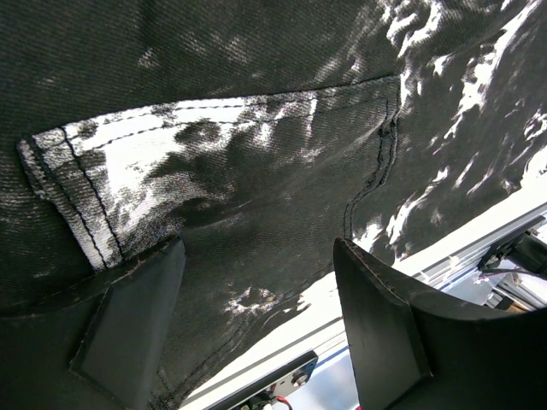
How far do you reckon the spot at pixel (35, 215) is from the fabric near (257, 128)? Use inches. Answer: 3.2
what is distance of the spot at pixel (380, 240) to the camera
Use inches. Answer: 10.1
Let me know the depth of the spot at pixel (31, 219). Use inches. Answer: 4.1
Find the distance between the spot at pixel (35, 215) and the camera. Use inches. Answer: 4.1
So how far away from us is the spot at pixel (408, 15) in this picture? Use inches. Answer: 5.6
In terms of depth, which comes first from the camera: the spot at pixel (51, 339) or the fabric near (257, 128)? Answer: spot at pixel (51, 339)
